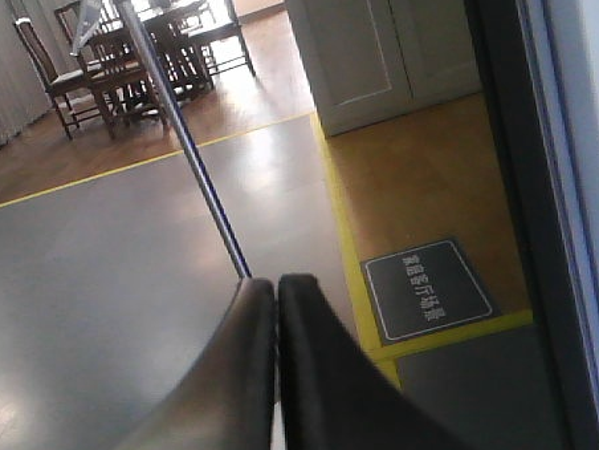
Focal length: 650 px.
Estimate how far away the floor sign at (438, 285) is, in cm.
182.7
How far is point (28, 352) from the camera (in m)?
2.31
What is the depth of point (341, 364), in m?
0.09
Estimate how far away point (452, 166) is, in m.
2.60
